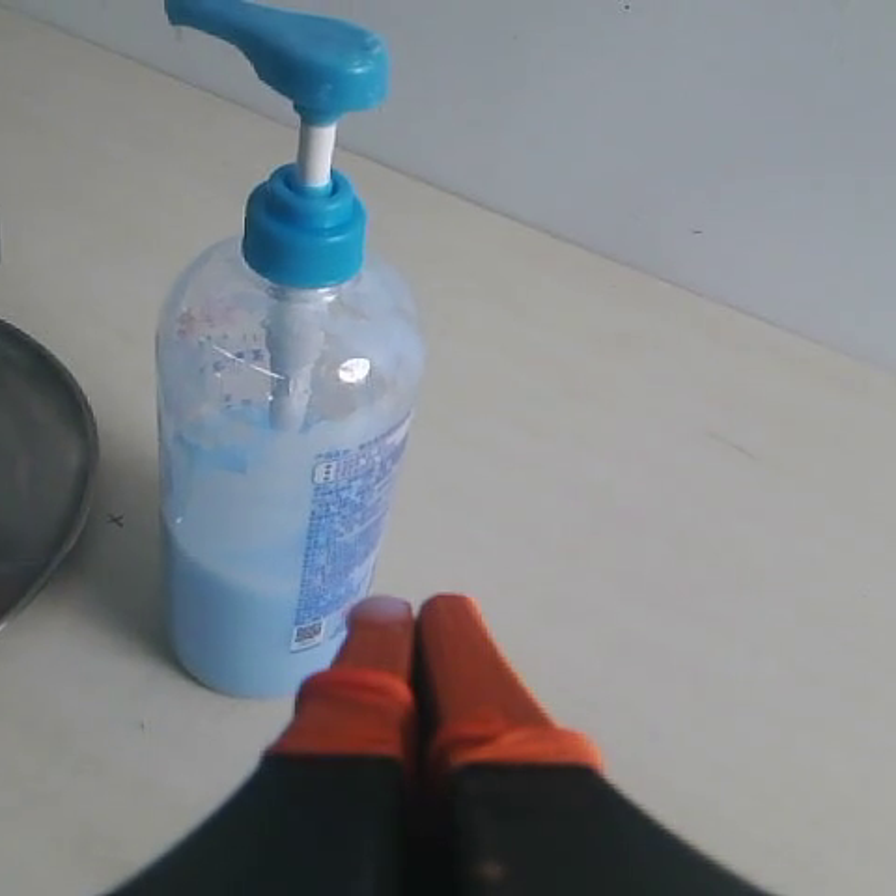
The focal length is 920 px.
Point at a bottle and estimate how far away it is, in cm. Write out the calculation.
Pixel: (288, 331)
Edges: (157, 348), (422, 348)
Size in the image = 422 − 157 = 265 px
Physical size ≈ 8.2 cm
Depth = focal length × physical size / size in the image = 920 × 8.2 / 265 = 28.5 cm
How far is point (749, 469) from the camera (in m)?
0.520
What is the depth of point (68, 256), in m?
0.559
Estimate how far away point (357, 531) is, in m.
0.314
